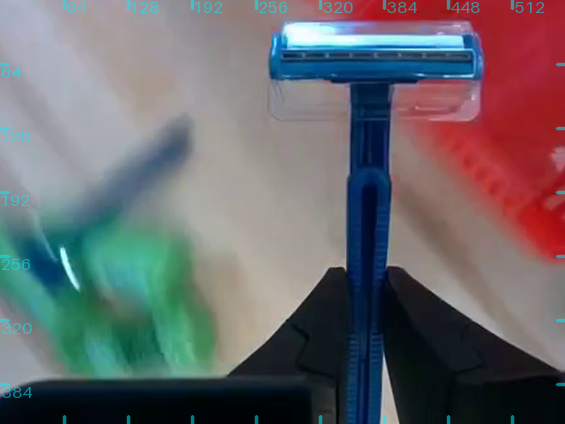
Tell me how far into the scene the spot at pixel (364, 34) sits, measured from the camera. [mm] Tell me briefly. Depth: 75 mm.
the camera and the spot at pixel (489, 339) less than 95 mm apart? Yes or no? Yes
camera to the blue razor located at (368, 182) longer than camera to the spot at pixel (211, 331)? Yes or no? No
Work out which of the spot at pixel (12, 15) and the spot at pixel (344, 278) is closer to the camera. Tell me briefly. The spot at pixel (344, 278) sits closer.
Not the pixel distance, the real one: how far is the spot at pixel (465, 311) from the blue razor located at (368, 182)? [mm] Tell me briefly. approx 143 mm
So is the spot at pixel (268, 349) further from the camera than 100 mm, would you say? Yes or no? No
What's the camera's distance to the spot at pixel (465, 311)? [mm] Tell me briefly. I'd estimate 197 mm.
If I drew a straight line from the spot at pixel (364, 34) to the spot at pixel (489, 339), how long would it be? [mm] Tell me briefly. I get 56 mm.
